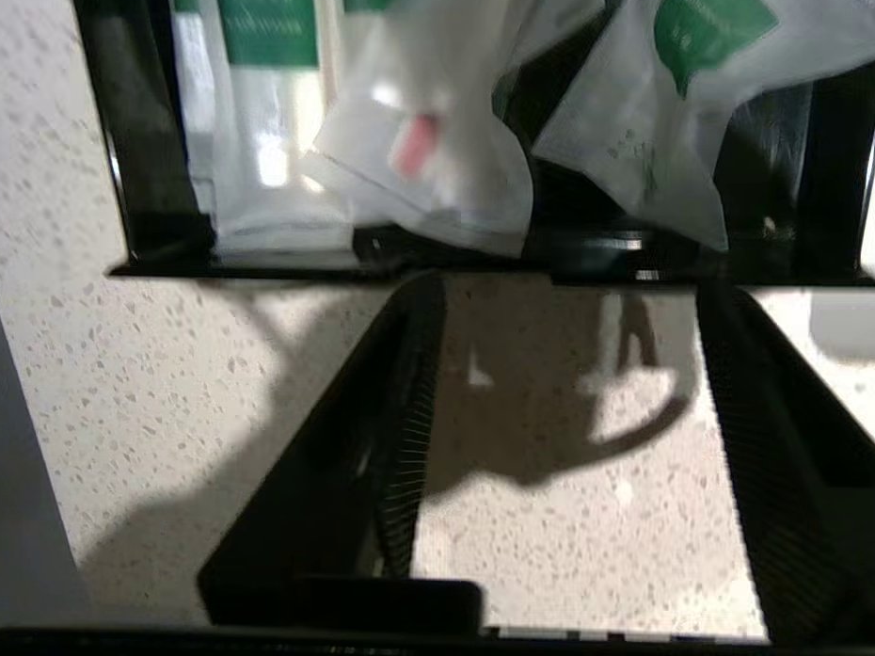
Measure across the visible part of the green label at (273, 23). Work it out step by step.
Actual size ≈ 2.5 cm
Edge pixels: (222, 23), (315, 23)
Size in pixels = 315 - 222 = 93 px
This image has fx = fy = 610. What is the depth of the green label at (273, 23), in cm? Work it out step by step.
Depth = focal length × actual size / size in pixels = 610 × 2.5 / 93 = 16.4 cm
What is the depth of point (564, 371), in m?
0.23
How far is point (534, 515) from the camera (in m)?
0.26
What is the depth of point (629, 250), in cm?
17.4
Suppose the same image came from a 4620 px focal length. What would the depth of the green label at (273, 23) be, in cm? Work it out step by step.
Depth = focal length × actual size / size in pixels = 4620 × 2.5 / 93 = 124.2 cm
